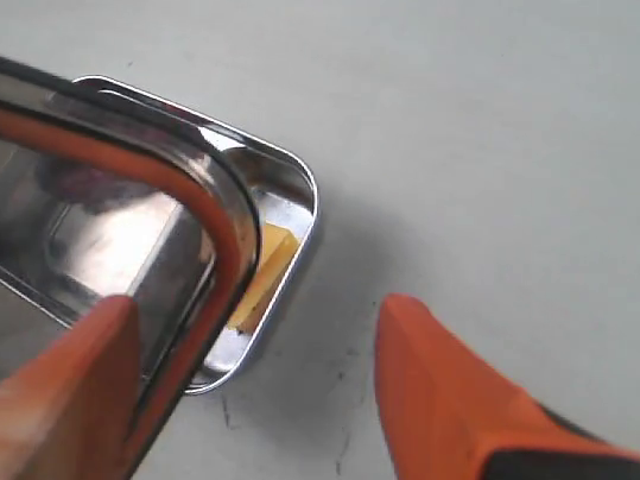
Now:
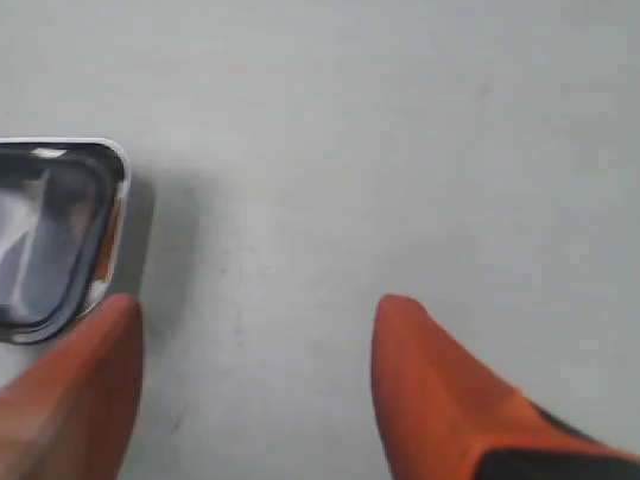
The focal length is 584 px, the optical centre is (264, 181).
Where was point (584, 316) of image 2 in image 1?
out of view
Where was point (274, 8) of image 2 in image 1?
[513, 25]
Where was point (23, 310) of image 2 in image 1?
hidden
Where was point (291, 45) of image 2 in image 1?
[527, 87]
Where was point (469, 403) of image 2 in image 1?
on the gripper
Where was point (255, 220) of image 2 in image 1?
hidden
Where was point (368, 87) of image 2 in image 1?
[635, 186]
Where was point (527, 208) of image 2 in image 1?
out of view
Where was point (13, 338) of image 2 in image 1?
hidden
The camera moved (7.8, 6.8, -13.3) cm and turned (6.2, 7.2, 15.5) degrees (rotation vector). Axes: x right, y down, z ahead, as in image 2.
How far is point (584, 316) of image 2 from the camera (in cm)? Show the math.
Same point in image 1: out of view, so can't triangulate
Depth by eye ≈ 38.3 cm
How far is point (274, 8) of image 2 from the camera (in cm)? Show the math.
Same point in image 1: (513, 25)
Lens distortion: small
With the camera's turn undone = (513, 25) rotated by (-6.2, -7.2, -15.5) degrees = (387, 48)
Shift in x = 387 − 274 = 113 px
Pixels from centre = 387 − 264 = 123 px
Depth = (focal length × move right − pixels from centre × move ahead) / shift = (584 × 7.8 − 123 × (-13.3)) / 113 = (4555.2 − (-1635.9)) / 113 = 6191.1 / 113 = 54.8 cm
